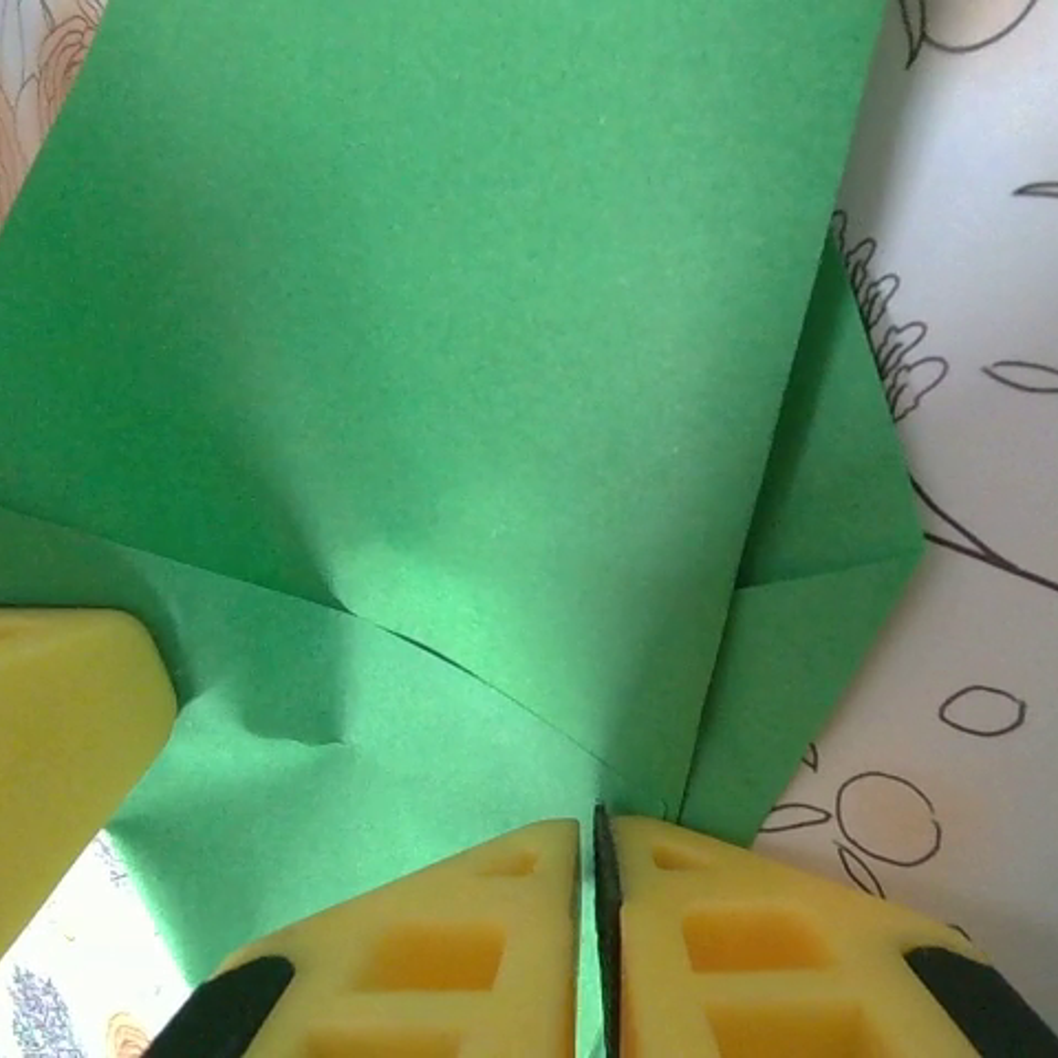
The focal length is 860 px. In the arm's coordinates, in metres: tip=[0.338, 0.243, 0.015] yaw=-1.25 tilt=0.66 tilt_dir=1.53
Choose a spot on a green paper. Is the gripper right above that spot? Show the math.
Green paper: at (373, 358)
Going straight down, the gripper lands at: (608, 844)
Error right in the picture ≈ -0.017 m
Error up in the picture ≈ 0.053 m
Picture right, in the arm's axes = (cos(yaw), sin(yaw)) = (cos(-1.25), sin(-1.25)) = (0.315, -0.949)
Picture up, in the arm's axes = (-sin(yaw), cos(yaw)) = (0.949, 0.315)
Move = error right × picture right + error up × picture up = -0.017 × (0.315, -0.949) + 0.053 × (0.949, 0.315) = (0.045, 0.033) m
Goal = tip + move = (0.338, 0.243) + (0.045, 0.033) = (0.383, 0.276) m
Distance to move = √(0.045² + 0.033²) = 0.056 m
Lined up (within 0.02 m)? 0.056 ≥ 0.02, so no
